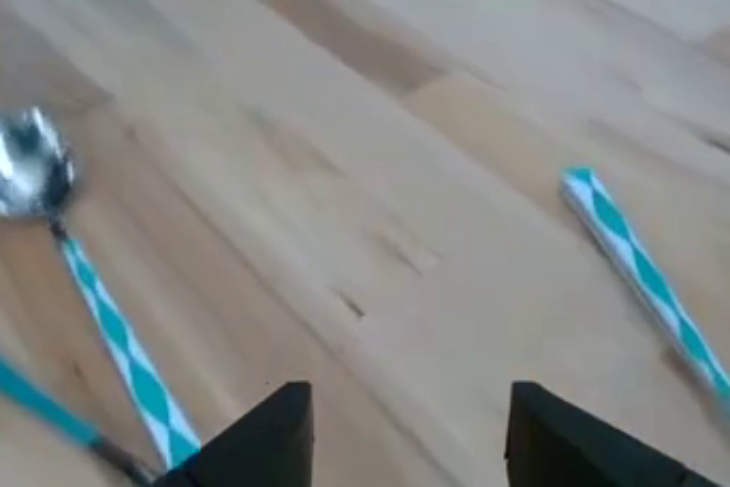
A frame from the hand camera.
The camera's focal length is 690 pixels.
**Question:** distance from fingertips to the fork at [20, 381]?
**Answer:** ~15.7 cm

**Question:** Could you estimate how far the striped handle at [71, 257] is from the fingertips of the gripper?
**Answer:** ~17.7 cm

